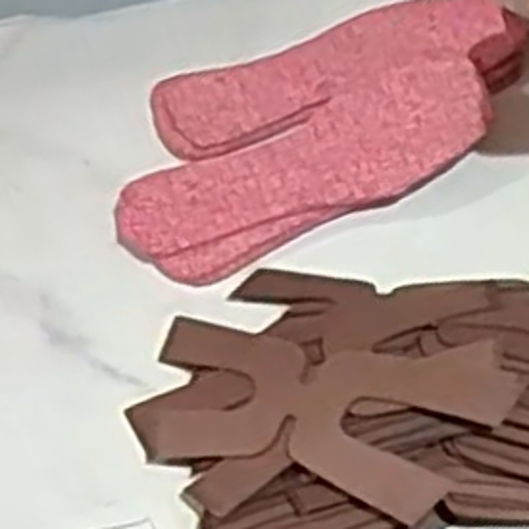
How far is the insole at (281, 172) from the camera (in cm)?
73.0
